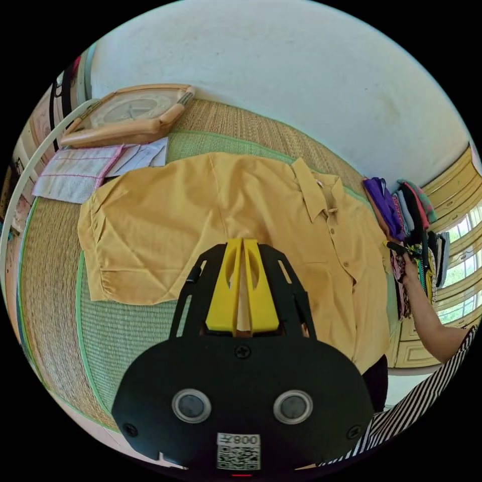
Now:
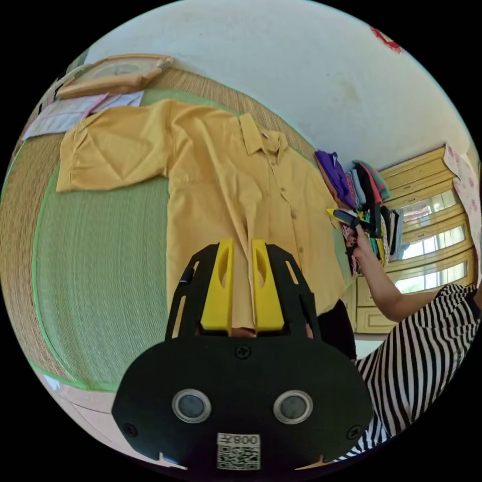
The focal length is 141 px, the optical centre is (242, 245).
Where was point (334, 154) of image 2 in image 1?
[382, 181]
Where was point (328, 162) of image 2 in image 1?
[377, 192]
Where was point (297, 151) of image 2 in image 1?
[349, 189]
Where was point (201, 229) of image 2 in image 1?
hidden
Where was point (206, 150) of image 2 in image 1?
[261, 233]
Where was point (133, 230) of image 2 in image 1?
hidden
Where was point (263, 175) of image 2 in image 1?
[324, 245]
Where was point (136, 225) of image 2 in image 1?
hidden
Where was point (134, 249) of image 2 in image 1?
hidden
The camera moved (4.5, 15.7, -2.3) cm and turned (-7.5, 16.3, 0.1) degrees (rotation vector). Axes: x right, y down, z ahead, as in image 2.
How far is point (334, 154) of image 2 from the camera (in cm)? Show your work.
Same point in image 1: (382, 181)
Lens distortion: too large to triangulate
Estimated depth ≈ 73.7 cm
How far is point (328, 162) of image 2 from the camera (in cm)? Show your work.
Same point in image 1: (377, 192)
Lens distortion: too large to triangulate
Estimated depth ≈ 72.4 cm
